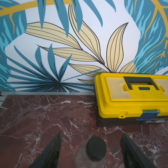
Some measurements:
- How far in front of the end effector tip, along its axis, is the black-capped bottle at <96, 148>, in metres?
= 0.020
